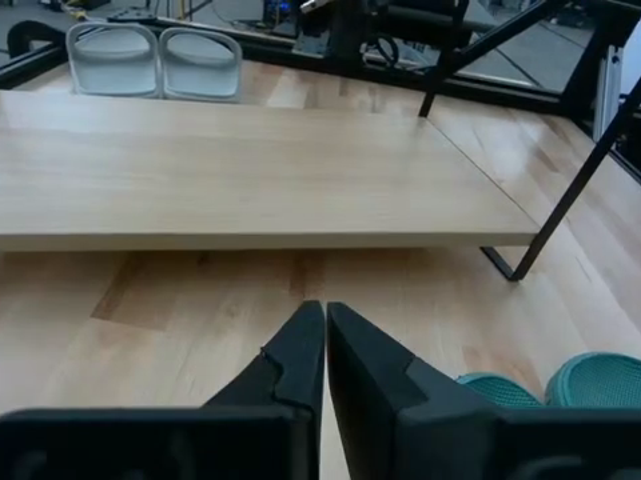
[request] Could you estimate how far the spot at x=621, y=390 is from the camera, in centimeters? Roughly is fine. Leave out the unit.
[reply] 24
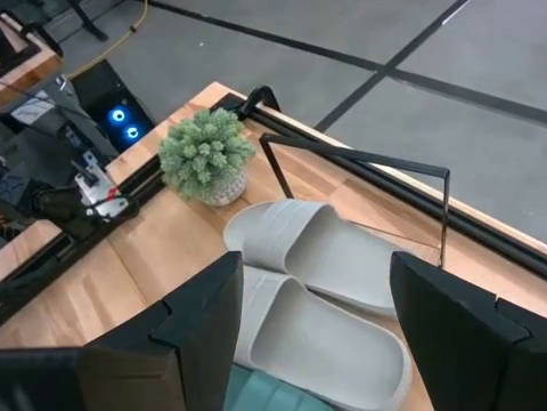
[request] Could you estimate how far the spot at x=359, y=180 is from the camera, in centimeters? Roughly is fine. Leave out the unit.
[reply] 56
